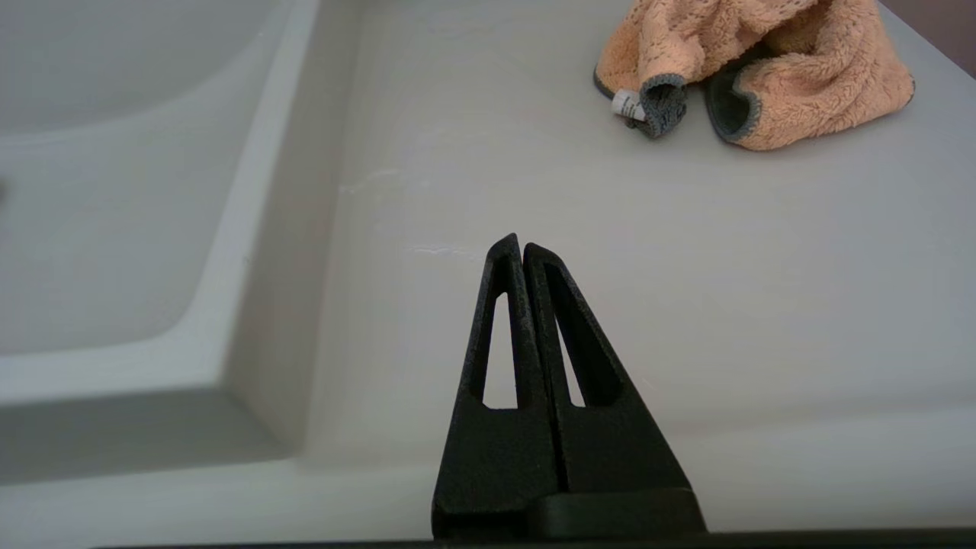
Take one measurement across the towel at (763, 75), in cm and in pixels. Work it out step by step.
Actual size ≈ 16.7 cm
Edge pixels: (595, 75), (910, 75)
Size in pixels = 910 − 595 = 315 px
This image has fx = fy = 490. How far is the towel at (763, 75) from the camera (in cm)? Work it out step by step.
Distance = focal length × actual size ÷ size in pixels = 490 × 16.7 ÷ 315 = 26.0 cm
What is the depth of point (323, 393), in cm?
20.5
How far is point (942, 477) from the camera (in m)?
0.169
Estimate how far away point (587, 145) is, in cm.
27.6
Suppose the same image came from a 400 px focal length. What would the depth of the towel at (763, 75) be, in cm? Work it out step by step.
Distance = focal length × actual size ÷ size in pixels = 400 × 16.7 ÷ 315 = 21.2 cm
